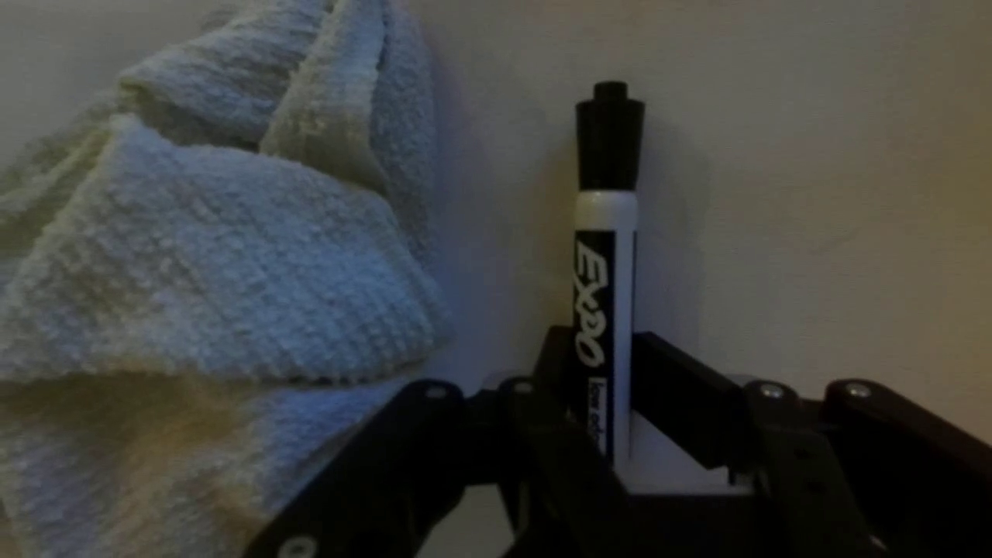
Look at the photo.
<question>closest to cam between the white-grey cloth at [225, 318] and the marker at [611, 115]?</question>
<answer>the white-grey cloth</answer>
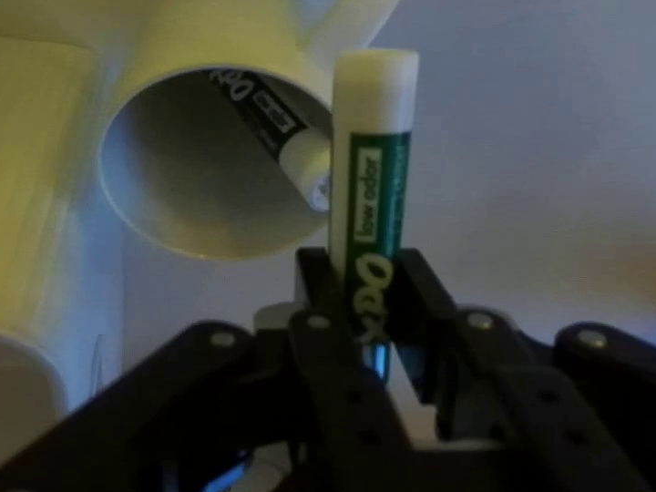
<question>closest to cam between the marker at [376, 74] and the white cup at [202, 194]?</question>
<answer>the marker</answer>
